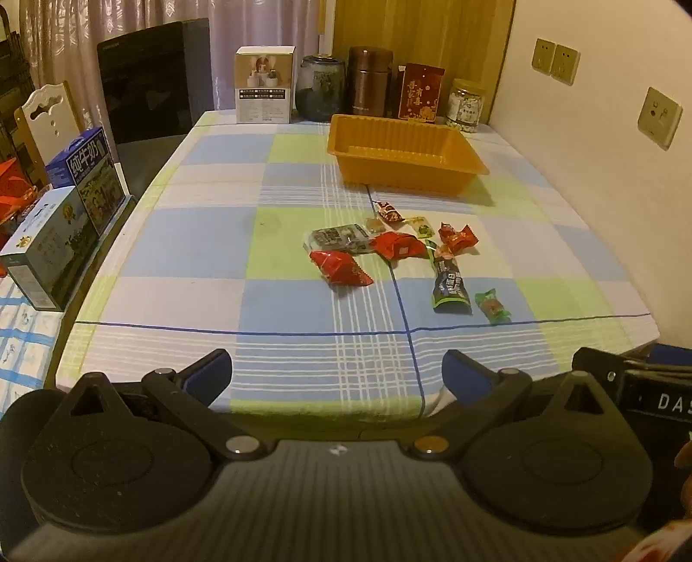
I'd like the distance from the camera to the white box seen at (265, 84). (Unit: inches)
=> 25.1 inches
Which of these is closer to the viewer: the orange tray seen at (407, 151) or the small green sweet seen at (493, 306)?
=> The small green sweet
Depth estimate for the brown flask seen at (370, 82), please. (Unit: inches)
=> 26.9 inches
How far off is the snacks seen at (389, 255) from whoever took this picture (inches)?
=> 15.2 inches
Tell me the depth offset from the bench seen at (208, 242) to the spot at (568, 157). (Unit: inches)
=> 6.1 inches
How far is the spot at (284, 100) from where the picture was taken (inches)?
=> 26.3 inches
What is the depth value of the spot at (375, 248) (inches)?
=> 16.0 inches
